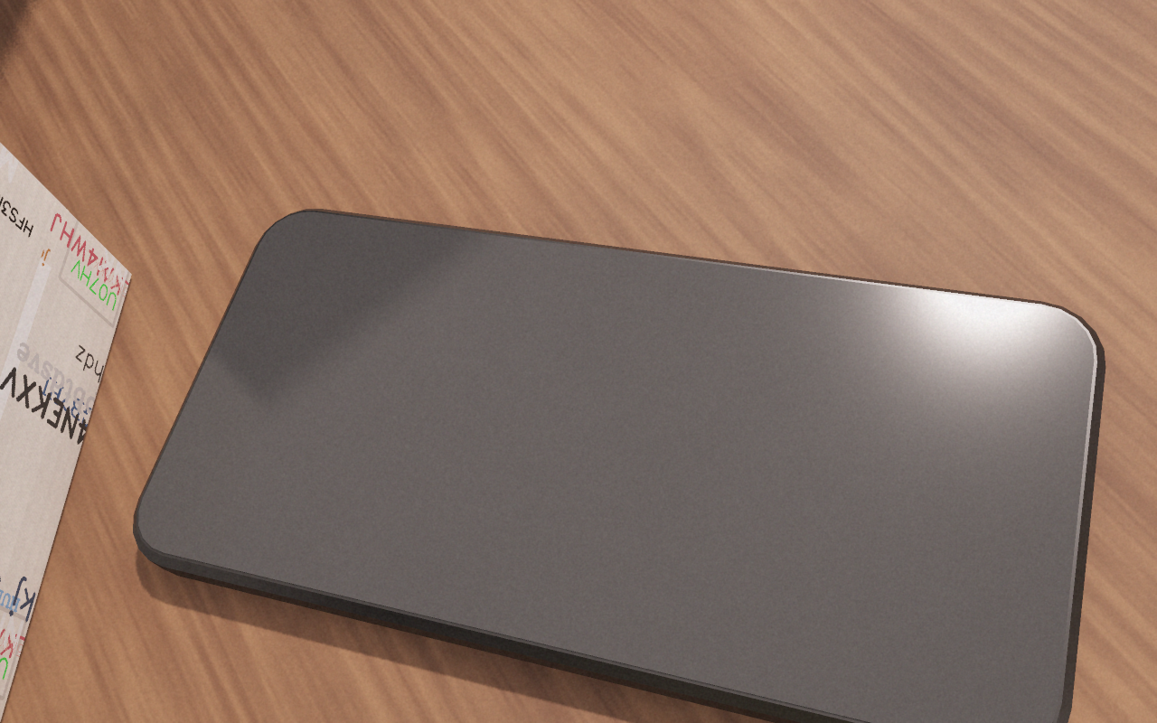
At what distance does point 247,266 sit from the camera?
8.95 inches

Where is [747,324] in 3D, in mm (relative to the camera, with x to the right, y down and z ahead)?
(29, -6, 199)

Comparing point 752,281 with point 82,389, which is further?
point 82,389

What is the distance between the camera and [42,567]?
0.695 feet

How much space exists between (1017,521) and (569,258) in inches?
3.46

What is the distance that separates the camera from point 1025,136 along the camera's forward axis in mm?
215

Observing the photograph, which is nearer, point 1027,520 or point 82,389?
point 1027,520

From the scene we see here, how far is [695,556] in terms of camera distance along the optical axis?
181mm

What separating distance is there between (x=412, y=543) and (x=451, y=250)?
57 millimetres

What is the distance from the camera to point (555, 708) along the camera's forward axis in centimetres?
18.3

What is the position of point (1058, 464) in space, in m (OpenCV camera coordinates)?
(0.072, 0.016, 0.177)

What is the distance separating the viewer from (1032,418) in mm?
181

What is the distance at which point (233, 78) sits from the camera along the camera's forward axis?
26.4 cm

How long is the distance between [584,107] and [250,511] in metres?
0.104

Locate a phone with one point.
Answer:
(648,468)

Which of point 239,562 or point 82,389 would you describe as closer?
point 239,562

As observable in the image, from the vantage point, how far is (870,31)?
0.234 m
